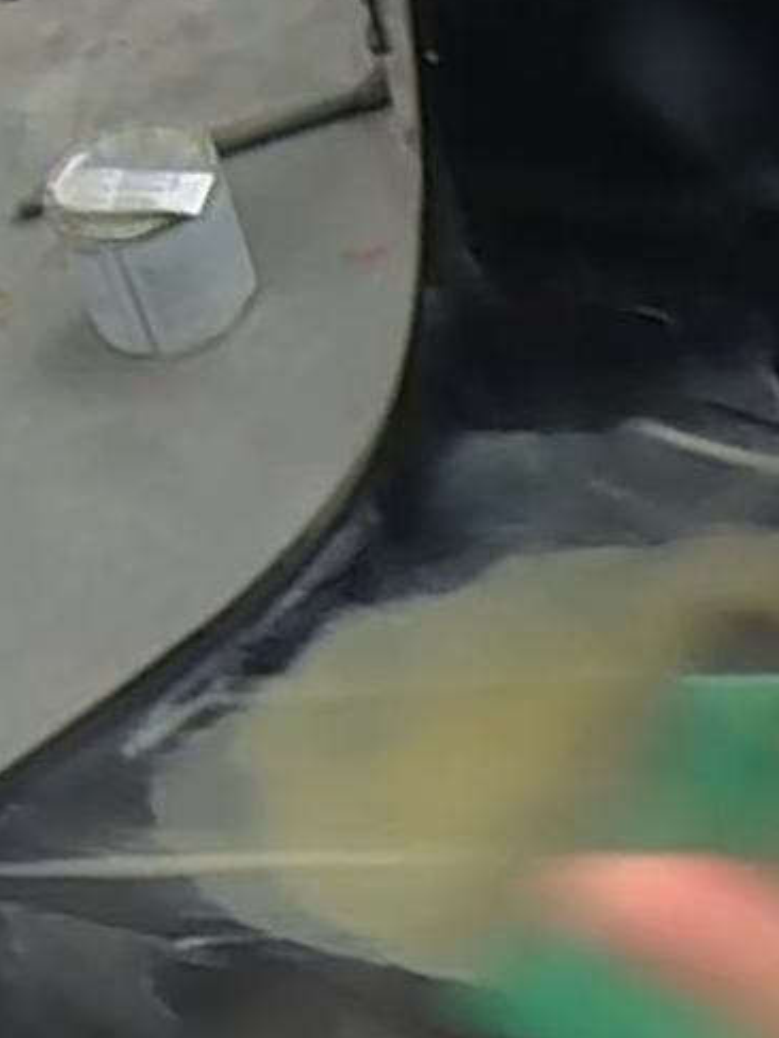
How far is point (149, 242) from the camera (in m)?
1.518
